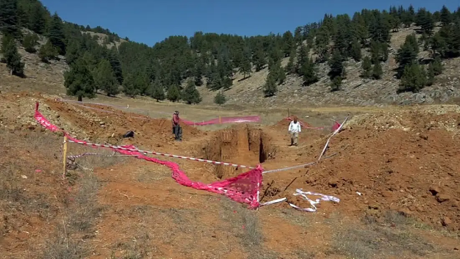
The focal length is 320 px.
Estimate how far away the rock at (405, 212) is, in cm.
701.6
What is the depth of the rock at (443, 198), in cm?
698.0
